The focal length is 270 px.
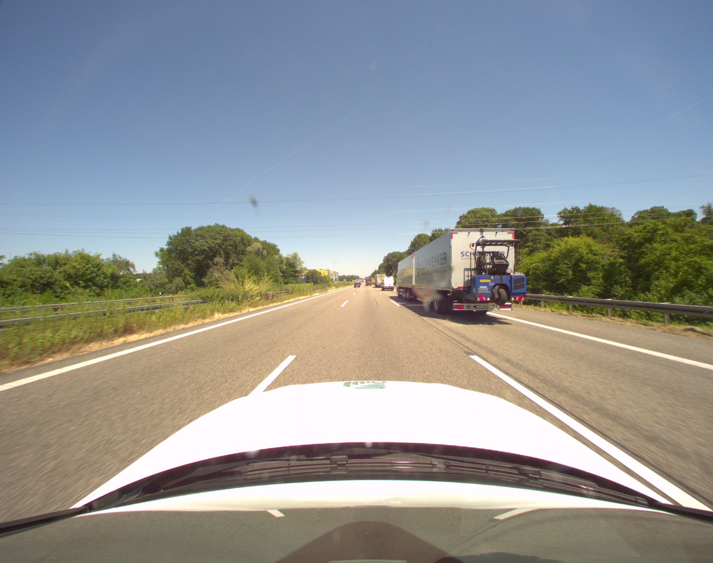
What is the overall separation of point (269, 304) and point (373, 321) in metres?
11.3

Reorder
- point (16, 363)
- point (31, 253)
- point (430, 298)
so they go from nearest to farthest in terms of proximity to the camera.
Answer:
point (16, 363) < point (430, 298) < point (31, 253)

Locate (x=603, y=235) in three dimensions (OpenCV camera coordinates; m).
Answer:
(13.56, -2.45, 14.93)

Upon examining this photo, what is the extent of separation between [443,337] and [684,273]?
37.7 feet

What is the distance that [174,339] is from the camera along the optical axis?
297 inches

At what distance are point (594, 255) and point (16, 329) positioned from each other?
23.4 meters

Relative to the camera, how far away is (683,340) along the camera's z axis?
21.7 ft

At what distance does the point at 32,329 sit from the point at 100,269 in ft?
105

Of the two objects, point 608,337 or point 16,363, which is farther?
point 608,337

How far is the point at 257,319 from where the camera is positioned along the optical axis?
11555 mm

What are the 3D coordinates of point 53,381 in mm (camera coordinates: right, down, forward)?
(-4965, 1611, 4304)

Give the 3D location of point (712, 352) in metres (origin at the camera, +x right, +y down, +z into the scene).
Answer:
(7.34, 1.49, 5.57)

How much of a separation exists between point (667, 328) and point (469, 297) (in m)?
5.80

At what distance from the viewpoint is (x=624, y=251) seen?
1447 cm

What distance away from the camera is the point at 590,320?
1034cm

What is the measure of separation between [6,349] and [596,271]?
74.4ft

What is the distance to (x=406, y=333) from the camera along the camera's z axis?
316 inches

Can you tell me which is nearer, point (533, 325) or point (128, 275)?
point (533, 325)

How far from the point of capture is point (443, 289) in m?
11.6

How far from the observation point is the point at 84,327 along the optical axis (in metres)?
7.02

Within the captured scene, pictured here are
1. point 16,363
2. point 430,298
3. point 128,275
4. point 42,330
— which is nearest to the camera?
point 16,363

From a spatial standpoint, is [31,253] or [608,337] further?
[31,253]

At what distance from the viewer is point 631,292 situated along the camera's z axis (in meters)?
12.5
